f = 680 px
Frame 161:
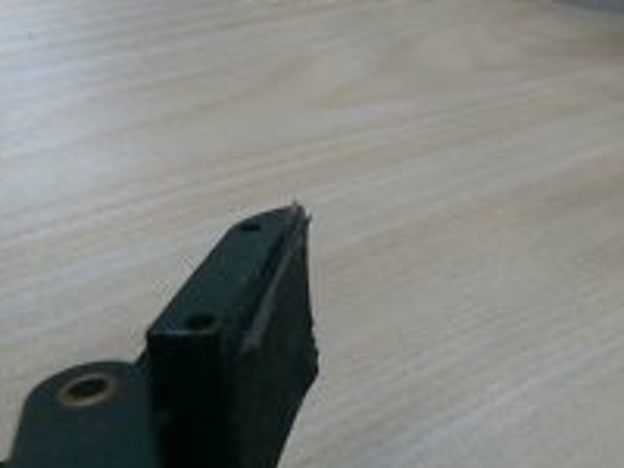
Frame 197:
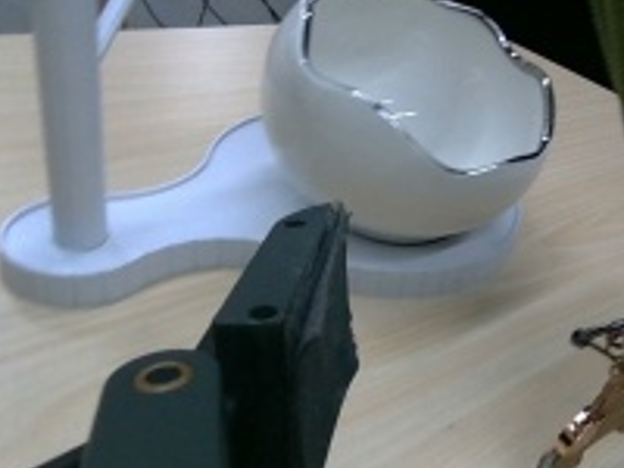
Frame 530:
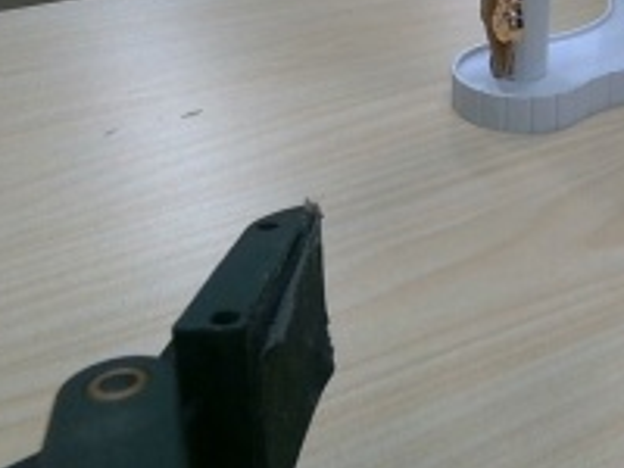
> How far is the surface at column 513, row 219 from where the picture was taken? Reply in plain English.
Roughly 20.9 cm.
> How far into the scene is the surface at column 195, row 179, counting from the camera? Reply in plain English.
It's roughly 25.4 cm from the lens.
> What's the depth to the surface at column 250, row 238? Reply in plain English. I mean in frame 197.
The surface at column 250, row 238 sits about 30.3 cm away.
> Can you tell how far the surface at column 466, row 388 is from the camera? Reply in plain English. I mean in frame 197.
Roughly 26.2 cm.
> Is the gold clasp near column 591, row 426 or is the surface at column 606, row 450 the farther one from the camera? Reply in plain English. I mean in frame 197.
It's the surface at column 606, row 450.
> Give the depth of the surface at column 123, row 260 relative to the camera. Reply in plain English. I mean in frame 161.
That's 15.8 cm.
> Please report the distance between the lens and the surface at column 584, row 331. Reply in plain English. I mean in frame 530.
The depth is 16.8 cm.
